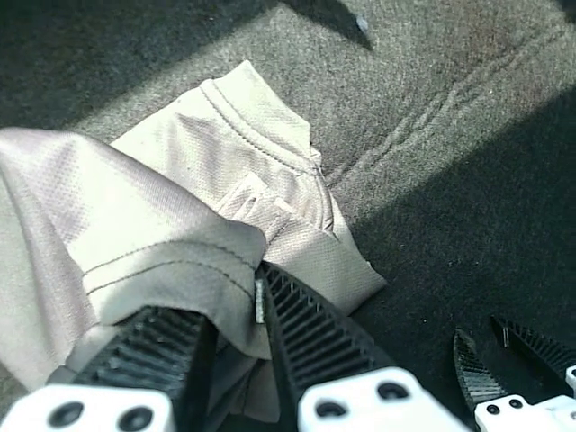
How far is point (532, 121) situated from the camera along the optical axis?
238mm

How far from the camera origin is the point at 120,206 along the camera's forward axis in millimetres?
125

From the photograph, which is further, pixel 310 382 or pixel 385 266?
pixel 385 266

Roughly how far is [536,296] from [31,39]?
0.31 m

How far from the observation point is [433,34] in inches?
9.24

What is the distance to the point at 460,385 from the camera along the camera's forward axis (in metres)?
0.22

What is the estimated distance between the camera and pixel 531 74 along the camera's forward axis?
24.0cm

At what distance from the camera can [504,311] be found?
23.2cm

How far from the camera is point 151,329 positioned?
0.09m

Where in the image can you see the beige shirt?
(181,180)

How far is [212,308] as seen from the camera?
0.361 feet

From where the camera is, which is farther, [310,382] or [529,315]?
[529,315]

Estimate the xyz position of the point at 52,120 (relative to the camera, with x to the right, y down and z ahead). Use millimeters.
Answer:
(-114, -45, 208)

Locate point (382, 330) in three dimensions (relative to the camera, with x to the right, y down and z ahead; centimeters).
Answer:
(5.7, 6.6, 22.4)

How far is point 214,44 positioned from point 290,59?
0.04 meters

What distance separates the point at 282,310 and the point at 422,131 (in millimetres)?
164

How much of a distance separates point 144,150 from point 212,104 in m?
0.04
